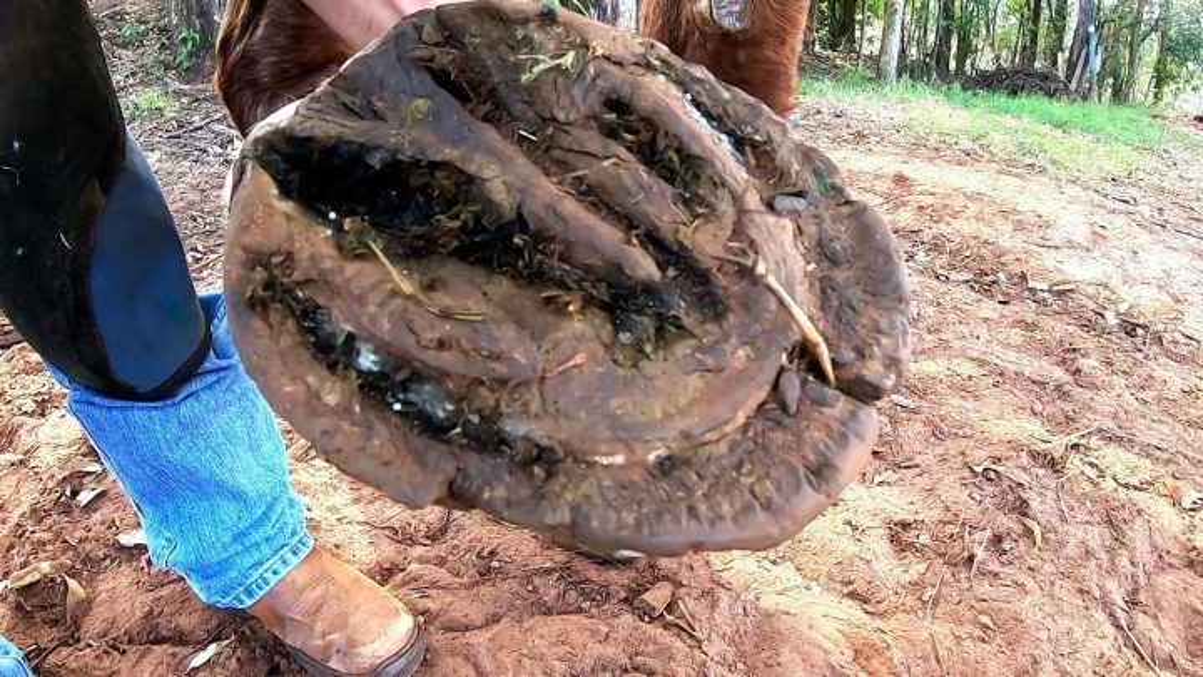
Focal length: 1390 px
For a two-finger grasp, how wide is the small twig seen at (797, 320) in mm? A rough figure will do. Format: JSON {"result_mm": 3}
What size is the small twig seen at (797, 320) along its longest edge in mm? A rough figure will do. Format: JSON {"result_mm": 32}
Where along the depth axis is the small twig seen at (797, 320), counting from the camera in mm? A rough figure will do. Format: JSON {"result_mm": 300}
